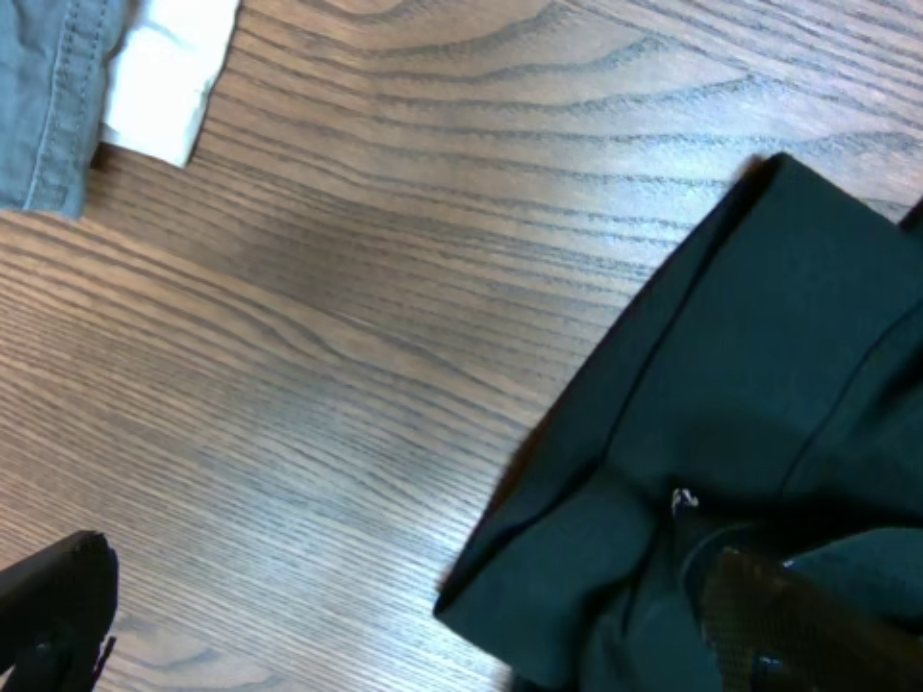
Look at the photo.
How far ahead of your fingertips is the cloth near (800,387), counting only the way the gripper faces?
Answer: Roughly 4.2 inches ahead of the tips.
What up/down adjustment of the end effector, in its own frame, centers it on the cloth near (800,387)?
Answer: Move the gripper 1.2 inches down.
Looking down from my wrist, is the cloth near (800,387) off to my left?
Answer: No.
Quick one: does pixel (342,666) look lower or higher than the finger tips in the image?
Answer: Pixel (342,666) is lower in the image.
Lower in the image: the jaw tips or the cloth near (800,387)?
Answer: In the image, the jaw tips appear lower than the cloth near (800,387).
